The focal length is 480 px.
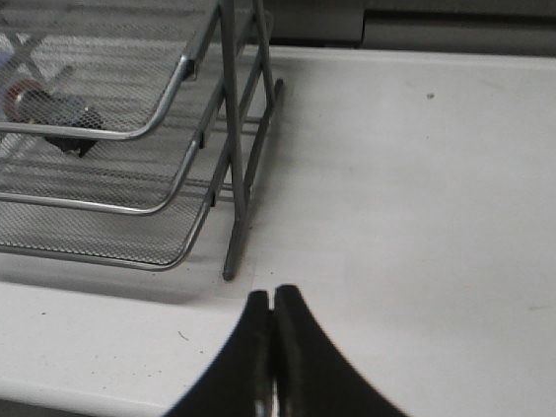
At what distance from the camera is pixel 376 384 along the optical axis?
0.345m

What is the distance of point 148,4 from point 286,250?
236mm

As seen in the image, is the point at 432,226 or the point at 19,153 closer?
the point at 432,226

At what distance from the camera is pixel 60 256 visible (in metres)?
0.372

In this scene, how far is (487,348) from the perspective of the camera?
0.360 meters

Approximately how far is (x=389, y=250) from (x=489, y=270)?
0.079 meters

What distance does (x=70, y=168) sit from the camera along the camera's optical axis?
1.565 feet

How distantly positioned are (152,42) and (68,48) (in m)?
0.068

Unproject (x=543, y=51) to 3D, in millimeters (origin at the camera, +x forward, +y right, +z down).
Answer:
(592, 321, -190)

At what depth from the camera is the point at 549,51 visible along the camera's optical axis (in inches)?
23.28

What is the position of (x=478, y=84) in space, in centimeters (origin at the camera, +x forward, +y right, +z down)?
(56.5, 23.2, -14.4)

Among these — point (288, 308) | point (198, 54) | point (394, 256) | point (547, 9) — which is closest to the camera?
point (288, 308)

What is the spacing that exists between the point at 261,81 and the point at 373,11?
0.163 m

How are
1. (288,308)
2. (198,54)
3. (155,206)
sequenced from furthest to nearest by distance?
1. (155,206)
2. (198,54)
3. (288,308)

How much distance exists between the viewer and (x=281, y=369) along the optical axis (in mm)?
89

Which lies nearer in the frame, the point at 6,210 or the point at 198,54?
the point at 198,54

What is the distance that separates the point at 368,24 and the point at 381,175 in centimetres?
23.1

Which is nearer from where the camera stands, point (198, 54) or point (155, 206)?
point (198, 54)

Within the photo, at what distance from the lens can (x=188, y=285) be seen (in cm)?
40.3

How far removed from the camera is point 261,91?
55.4 cm

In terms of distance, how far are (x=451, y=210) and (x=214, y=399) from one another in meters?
0.412

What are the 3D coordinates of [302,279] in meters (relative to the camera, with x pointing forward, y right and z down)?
(0.403, 0.020, 0.058)

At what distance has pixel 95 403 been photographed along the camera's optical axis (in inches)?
13.57
